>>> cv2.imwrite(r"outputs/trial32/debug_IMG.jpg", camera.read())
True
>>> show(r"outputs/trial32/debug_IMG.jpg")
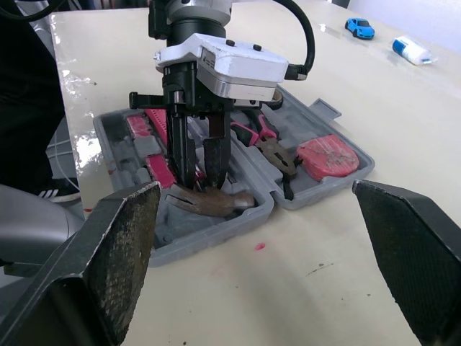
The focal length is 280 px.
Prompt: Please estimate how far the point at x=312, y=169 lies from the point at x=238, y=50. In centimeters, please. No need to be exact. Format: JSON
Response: {"answer_cm": 16}

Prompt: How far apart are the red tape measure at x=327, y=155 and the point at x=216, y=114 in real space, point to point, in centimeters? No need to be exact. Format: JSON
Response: {"answer_cm": 13}

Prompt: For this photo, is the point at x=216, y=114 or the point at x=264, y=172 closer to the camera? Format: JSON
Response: {"answer": "point at x=216, y=114"}

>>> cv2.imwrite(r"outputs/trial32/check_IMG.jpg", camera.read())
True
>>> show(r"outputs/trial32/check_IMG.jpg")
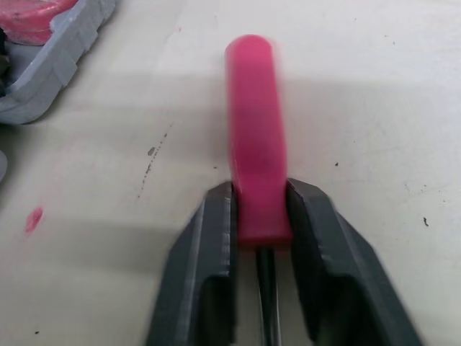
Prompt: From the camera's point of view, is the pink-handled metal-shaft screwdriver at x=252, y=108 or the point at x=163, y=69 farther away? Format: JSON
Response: {"answer": "point at x=163, y=69"}

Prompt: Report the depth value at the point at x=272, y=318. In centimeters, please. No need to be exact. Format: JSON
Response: {"answer_cm": 8}

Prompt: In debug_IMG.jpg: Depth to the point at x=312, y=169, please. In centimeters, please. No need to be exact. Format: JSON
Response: {"answer_cm": 28}

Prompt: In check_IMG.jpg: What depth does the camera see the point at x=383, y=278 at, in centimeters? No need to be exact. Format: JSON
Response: {"answer_cm": 6}

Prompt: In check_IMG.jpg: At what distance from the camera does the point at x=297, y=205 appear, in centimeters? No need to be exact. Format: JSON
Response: {"answer_cm": 8}

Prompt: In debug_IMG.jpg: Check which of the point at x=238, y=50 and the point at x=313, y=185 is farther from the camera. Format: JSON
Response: {"answer": "point at x=313, y=185"}

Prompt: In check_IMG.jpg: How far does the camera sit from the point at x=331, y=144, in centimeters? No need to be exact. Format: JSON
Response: {"answer_cm": 10}

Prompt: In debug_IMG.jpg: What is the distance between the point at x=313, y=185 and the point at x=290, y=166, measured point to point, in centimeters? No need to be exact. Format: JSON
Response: {"answer_cm": 3}

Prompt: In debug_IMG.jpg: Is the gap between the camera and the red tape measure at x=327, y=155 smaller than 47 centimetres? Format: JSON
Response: {"answer": true}

